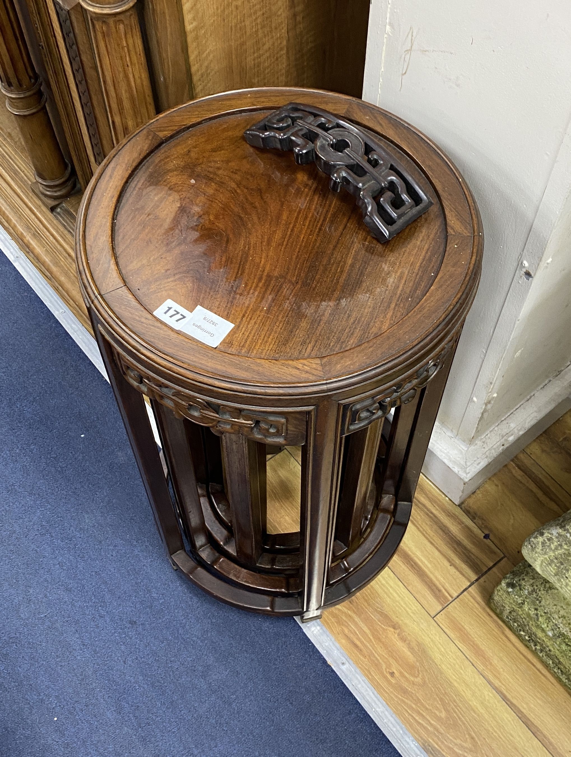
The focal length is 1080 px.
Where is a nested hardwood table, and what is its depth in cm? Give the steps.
Location: (289, 337)
Edge pixels: (274, 91), (285, 614)
Size in pixels = √((285 - 274)² + (614 - 91)²) = 523 px
Actual size ≈ 56.9 cm
Depth = focal length · actual size / size in pixels = 1080 · 56.9 / 523 = 117.5 cm
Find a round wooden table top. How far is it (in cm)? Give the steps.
Location: (271, 251)
Edge pixels: (80, 221), (475, 285)
Size in pixels = √((475 - 80)² + (285 - 221)²) = 400 px
Actual size ≈ 42.3 cm
Depth = focal length · actual size / size in pixels = 1080 · 42.3 / 400 = 114.2 cm
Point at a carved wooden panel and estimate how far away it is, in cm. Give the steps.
Location: (218, 412)
Edge pixels: (115, 360), (303, 440)
Size in pixels = √((303 - 115)² + (440 - 360)²) = 204 px
Actual size ≈ 20.9 cm
Depth = focal length · actual size / size in pixels = 1080 · 20.9 / 204 = 110.6 cm
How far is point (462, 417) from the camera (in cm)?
155.6
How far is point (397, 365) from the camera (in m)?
1.078
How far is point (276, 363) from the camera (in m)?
1.064
